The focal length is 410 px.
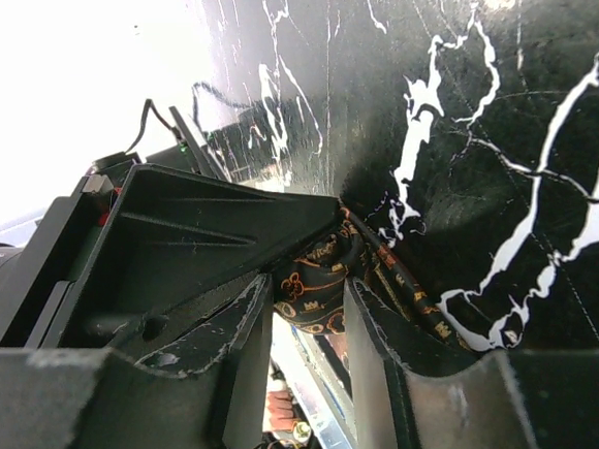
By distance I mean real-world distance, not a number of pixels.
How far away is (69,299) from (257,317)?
0.058 m

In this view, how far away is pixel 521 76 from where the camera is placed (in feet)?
0.220

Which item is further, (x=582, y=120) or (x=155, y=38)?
(x=155, y=38)

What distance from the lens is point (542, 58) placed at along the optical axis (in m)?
0.062

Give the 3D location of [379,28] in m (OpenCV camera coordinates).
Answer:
(0.019, -0.047, 0.096)

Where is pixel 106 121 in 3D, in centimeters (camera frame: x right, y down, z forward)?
(-37.5, -20.1, 79.7)

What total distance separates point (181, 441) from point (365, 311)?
58 millimetres

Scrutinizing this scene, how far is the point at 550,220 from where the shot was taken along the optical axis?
73mm

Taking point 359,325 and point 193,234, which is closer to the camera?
point 359,325

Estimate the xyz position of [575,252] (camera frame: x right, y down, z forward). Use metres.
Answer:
(0.050, 0.005, 0.071)

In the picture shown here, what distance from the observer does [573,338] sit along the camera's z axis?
8.0 centimetres

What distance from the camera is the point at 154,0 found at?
1.229 feet

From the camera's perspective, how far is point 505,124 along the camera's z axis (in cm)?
7.4

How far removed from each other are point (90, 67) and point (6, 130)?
7.36 inches

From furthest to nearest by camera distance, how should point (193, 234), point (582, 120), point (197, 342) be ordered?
point (193, 234)
point (197, 342)
point (582, 120)

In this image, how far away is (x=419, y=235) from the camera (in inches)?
4.70

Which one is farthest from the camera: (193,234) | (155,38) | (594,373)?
(155,38)

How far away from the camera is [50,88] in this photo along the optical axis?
71.0 centimetres

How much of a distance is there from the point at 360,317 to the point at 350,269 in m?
0.049

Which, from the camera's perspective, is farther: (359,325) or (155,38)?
(155,38)

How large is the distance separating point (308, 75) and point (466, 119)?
0.245ft

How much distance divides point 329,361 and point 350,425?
0.264ft

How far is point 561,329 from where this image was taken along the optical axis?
8.2cm
